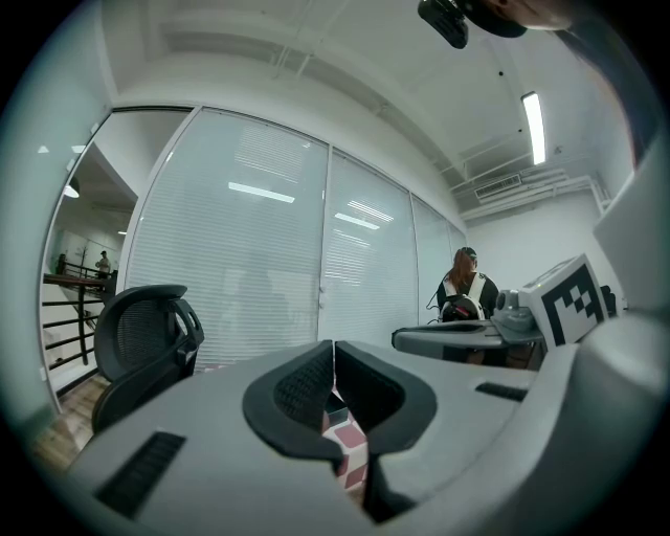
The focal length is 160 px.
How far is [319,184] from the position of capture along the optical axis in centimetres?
107.8

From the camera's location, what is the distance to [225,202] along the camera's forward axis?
2.399ft

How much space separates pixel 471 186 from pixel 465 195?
31.0 cm

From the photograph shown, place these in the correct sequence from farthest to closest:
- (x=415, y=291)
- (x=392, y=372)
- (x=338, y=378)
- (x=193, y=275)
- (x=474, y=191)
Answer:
(x=474, y=191) → (x=415, y=291) → (x=193, y=275) → (x=338, y=378) → (x=392, y=372)

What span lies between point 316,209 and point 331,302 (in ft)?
2.047

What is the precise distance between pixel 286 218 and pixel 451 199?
12.288 feet

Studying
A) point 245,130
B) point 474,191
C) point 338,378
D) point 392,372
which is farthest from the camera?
point 474,191

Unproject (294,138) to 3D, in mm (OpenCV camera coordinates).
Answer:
(-311, -998, 1017)

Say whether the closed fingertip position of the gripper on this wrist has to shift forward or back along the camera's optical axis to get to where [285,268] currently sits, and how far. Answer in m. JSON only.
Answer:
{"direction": "forward", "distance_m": 0.762}

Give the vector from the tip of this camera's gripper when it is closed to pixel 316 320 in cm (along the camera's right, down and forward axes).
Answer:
(-11.7, 28.0, 81.9)

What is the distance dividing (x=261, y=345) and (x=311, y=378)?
84.3 centimetres

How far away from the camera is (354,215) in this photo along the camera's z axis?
3.997 feet

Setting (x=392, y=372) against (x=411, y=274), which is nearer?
(x=392, y=372)

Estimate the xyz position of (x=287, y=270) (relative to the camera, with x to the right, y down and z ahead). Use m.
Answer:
(-0.269, 0.025, 0.878)

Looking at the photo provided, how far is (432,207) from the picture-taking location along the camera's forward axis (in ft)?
6.996

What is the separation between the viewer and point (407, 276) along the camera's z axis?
148.7 centimetres

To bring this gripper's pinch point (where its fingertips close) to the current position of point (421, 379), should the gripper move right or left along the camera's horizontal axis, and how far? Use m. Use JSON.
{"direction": "right", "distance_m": 0.030}

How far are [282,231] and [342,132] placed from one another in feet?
4.394

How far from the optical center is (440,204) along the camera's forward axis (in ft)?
7.838

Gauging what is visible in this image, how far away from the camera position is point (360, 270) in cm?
116.7

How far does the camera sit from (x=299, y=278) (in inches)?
35.83

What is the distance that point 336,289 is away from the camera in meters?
1.033

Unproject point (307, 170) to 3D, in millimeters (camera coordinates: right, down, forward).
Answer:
(-199, -702, 1039)

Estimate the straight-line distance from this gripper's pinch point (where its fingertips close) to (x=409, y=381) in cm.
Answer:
6.0

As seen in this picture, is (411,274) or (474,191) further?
(474,191)

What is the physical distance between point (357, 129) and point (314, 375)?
2.210m

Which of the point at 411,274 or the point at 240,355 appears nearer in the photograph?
the point at 240,355
